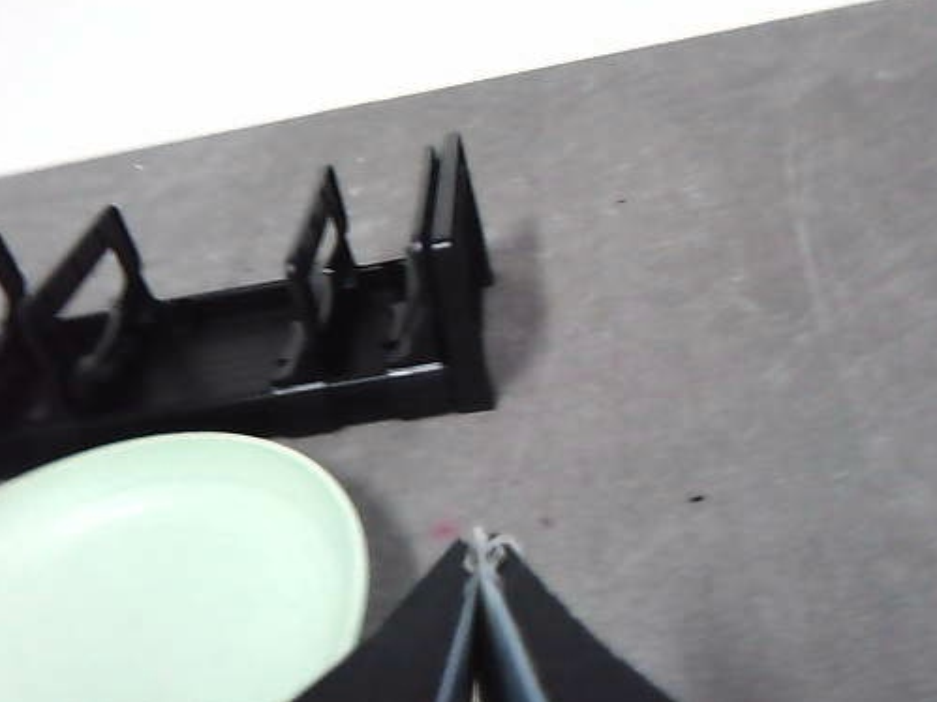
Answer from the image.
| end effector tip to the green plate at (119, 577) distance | 23.3 centimetres |
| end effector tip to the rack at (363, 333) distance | 28.7 centimetres |
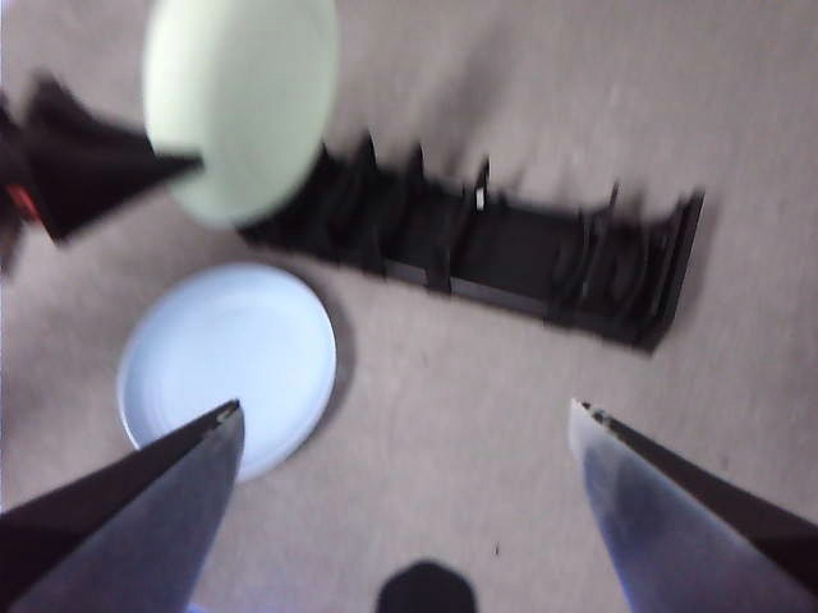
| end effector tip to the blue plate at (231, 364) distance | 44.0 centimetres |
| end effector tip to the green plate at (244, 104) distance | 34.0 centimetres |
